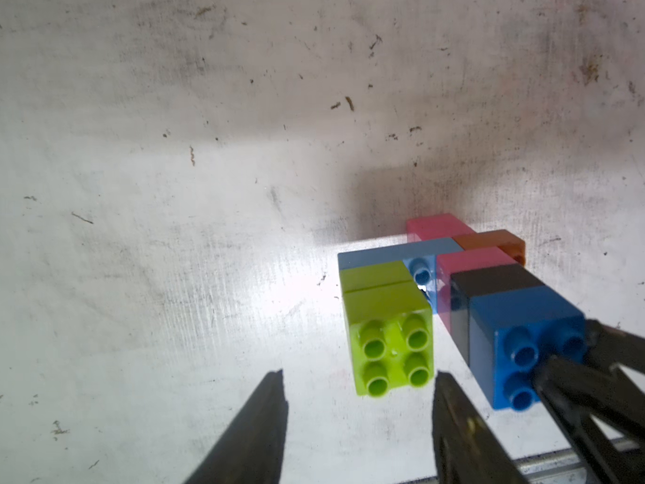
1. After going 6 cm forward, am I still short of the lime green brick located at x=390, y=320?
no
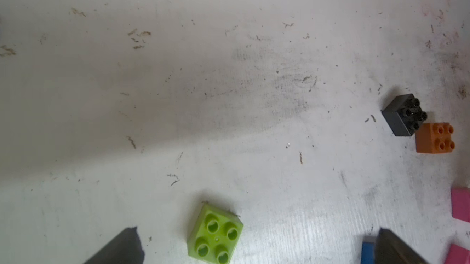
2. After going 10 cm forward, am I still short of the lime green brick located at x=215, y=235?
no
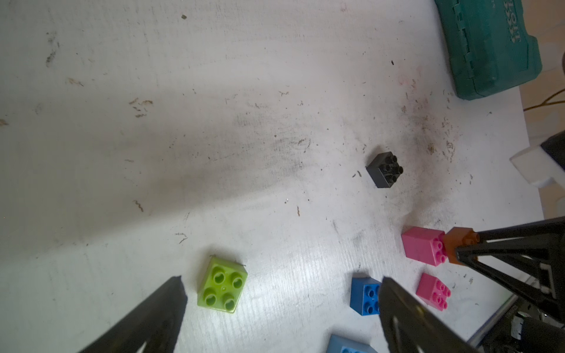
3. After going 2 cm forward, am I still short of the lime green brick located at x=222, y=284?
yes
